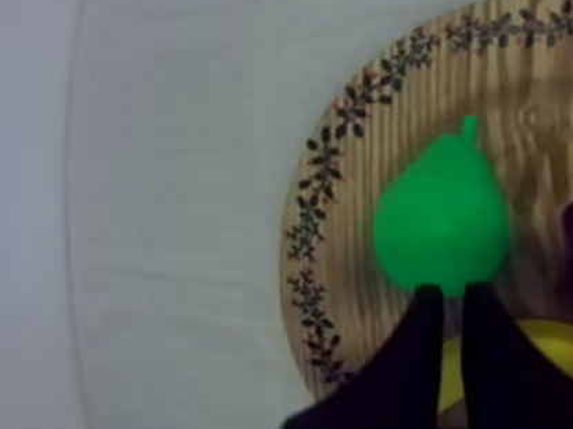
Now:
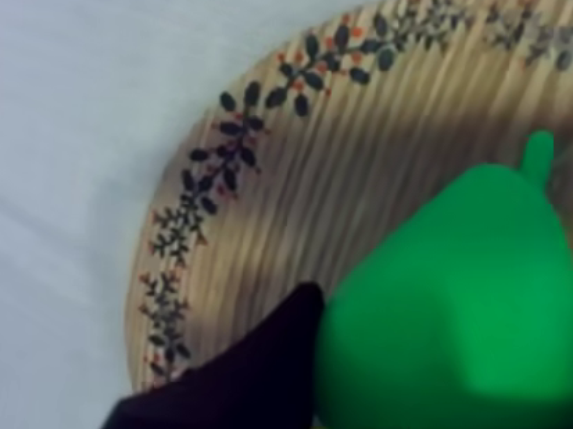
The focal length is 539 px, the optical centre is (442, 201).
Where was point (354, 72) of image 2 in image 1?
[381, 99]
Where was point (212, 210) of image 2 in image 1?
[323, 215]
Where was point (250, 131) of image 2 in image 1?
[332, 157]
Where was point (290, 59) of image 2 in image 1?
[341, 105]
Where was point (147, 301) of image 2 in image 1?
[296, 295]
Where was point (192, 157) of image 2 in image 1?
[300, 186]
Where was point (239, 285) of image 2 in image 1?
[354, 260]
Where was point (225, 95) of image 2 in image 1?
[309, 141]
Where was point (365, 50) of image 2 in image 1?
[383, 83]
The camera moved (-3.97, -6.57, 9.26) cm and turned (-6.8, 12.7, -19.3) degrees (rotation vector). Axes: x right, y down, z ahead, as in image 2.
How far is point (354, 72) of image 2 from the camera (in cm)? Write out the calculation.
Match in image 1: (381, 99)
Lens distortion: small
With the camera's turn undone = (381, 99) rotated by (6.8, -12.7, 19.3) degrees = (305, -11)
Parallax in y = -11 − 72 = -83 px
Pixels from centre = -11 − 201 = -212 px
Depth = (focal length × move down − pixels from centre × move ahead) / parallax = (539 × (-6.57) − (-212) × 9.26) / (-83) = (-3541.23 − (-1963.12)) / (-83) = -1578.11 / (-83) = 19.0 cm
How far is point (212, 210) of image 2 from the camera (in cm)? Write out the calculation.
Match in image 1: (323, 215)
Lens distortion: too large to triangulate
Depth ≈ 19.8 cm
